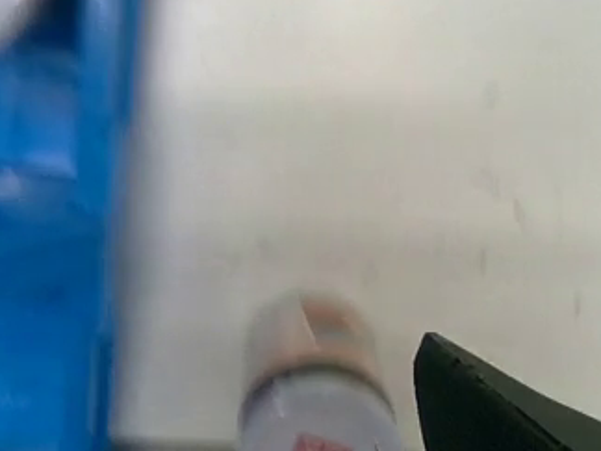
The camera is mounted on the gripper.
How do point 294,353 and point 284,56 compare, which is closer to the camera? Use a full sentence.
Of point 294,353 and point 284,56, the lower depth value goes to point 294,353.
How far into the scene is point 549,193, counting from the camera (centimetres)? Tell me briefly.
Point 549,193 lies at roughly 33.1 cm from the camera.
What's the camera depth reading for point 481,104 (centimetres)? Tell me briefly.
From the lens, point 481,104 is about 31.9 cm away.
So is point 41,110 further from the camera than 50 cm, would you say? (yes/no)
no
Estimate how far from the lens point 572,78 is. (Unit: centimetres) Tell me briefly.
The image puts point 572,78 at a depth of 31.7 cm.
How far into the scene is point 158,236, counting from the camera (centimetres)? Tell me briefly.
Point 158,236 sits 33.0 cm from the camera.
